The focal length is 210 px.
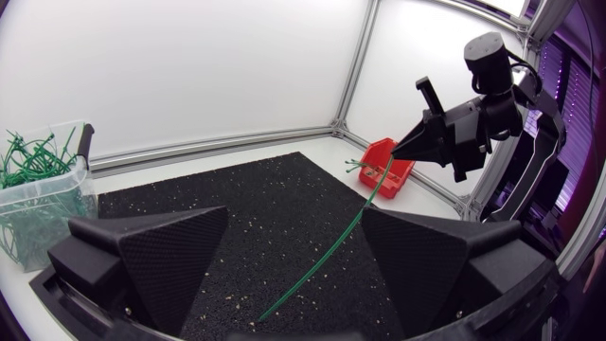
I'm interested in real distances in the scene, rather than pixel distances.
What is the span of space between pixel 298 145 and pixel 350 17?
583 mm

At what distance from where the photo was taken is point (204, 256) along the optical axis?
85 mm

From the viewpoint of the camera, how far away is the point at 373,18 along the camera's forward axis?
77.5 centimetres

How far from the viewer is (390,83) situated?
815 mm

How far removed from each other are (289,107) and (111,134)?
592mm

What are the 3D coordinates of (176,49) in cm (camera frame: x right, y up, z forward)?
(-27.6, 24.6, 40.7)

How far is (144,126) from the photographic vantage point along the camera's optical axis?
441mm

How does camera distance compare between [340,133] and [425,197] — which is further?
[340,133]

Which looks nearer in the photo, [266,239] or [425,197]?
[266,239]

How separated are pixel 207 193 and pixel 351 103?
778mm

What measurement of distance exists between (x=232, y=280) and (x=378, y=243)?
26.1 centimetres

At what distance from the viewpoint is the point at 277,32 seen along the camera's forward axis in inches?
22.69

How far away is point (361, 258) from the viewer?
367 mm

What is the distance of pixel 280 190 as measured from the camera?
1.653 feet

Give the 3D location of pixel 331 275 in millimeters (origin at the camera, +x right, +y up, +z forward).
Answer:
(64, -205, 320)

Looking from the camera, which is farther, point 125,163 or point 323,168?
point 323,168

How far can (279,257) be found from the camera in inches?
13.13

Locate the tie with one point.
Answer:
(343, 236)
